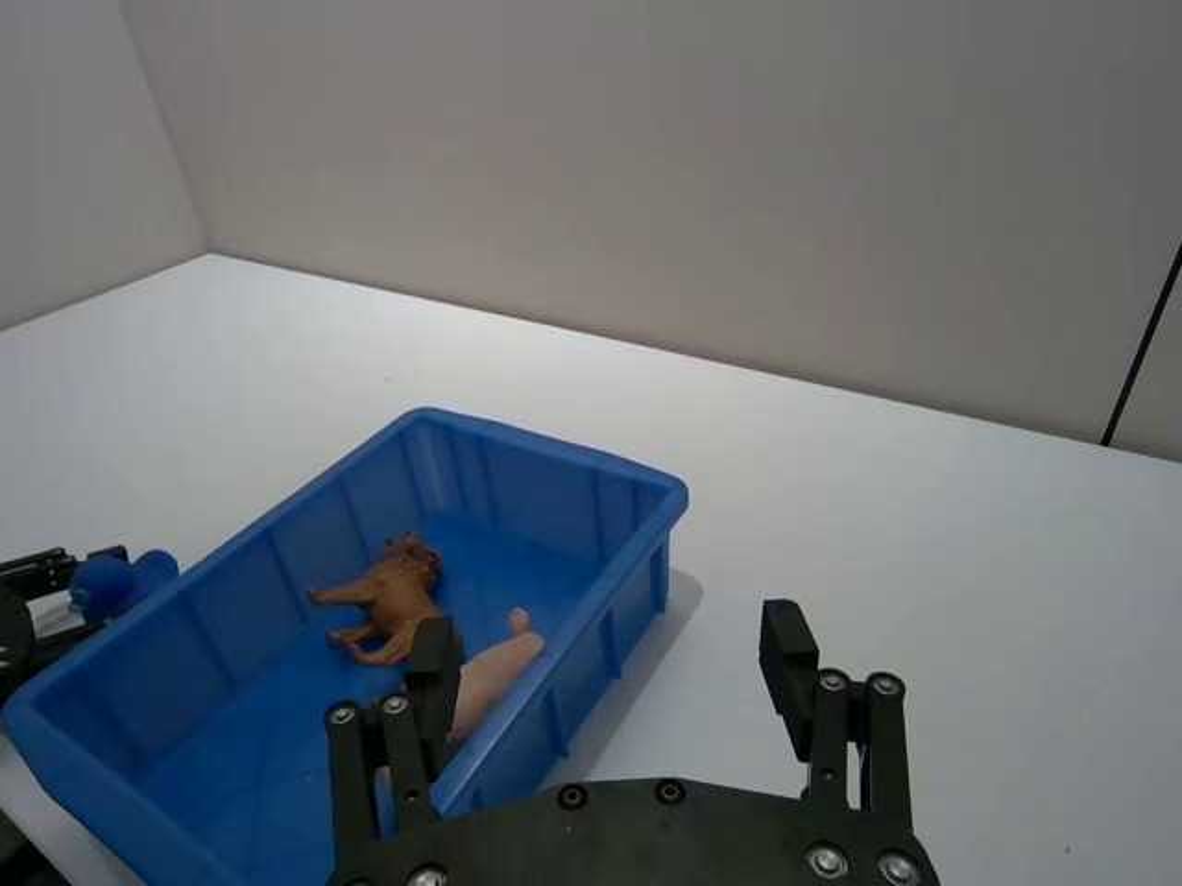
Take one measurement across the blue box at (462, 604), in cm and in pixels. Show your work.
Physical span: about 25.1 cm
Edge pixels: (111, 852), (657, 468)
Apparent span = sqrt((657 - 111)^2 + (852 - 468)^2) = 668 px
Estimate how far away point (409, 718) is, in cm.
14.2
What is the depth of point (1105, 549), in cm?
38.3
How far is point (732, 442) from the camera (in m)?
0.488
